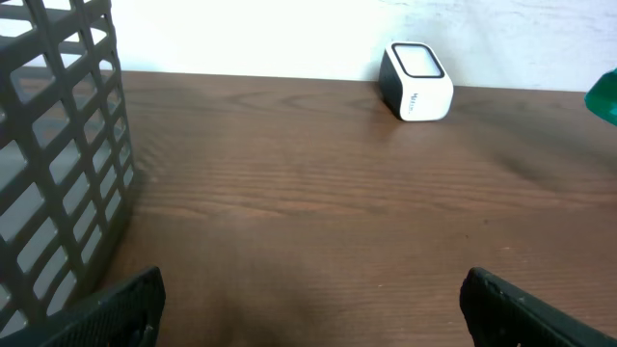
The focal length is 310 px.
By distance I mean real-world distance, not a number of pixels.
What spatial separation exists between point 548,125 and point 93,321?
0.67 metres

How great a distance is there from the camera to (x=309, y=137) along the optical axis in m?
0.43

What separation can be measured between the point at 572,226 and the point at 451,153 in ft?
0.51

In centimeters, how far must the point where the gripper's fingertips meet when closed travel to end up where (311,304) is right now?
16.1

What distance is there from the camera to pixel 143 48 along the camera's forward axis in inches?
20.28

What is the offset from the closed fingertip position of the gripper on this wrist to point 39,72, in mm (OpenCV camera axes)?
(-124, -80, 47)

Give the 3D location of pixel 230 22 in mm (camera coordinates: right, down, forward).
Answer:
(-131, -248, 509)

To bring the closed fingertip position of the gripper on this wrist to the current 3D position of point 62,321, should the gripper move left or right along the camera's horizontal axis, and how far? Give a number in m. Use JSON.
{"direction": "left", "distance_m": 0.050}

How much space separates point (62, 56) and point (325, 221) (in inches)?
9.25

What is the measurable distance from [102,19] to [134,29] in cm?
36.5

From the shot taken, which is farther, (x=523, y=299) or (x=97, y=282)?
(x=97, y=282)

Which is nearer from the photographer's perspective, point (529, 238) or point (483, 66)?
point (529, 238)

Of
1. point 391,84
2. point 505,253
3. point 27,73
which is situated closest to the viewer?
point 27,73

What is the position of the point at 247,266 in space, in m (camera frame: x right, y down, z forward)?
(-0.053, 0.077, 0.262)

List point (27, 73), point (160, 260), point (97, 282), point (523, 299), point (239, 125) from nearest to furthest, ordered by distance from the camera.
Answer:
point (523, 299), point (27, 73), point (97, 282), point (160, 260), point (239, 125)

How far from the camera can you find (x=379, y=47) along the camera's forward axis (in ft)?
1.86

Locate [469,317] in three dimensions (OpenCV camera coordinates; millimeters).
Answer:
(47, 42, 92)

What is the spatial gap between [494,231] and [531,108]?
0.40 m

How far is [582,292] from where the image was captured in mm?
276

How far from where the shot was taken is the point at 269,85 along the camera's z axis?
54.3cm

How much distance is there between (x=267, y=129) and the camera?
1.415 ft

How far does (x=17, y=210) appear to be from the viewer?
13.7 centimetres

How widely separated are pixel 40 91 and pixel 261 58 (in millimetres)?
447

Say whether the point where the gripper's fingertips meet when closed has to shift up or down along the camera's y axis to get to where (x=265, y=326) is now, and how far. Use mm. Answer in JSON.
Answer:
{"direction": "down", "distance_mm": 76}

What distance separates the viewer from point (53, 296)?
0.17 meters

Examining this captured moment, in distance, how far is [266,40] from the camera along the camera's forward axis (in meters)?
0.53

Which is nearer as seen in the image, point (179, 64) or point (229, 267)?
point (229, 267)
